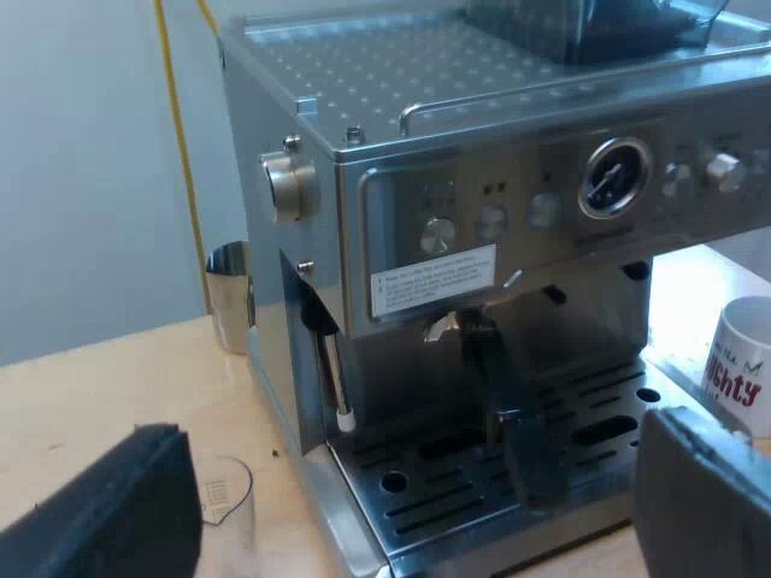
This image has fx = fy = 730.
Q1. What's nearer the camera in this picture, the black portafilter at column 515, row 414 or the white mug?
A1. black portafilter

